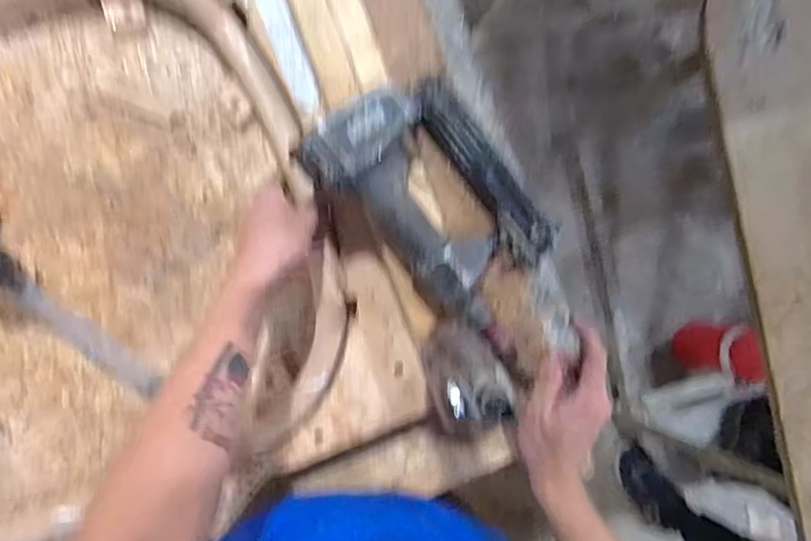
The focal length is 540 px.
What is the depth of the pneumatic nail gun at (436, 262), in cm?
49.8
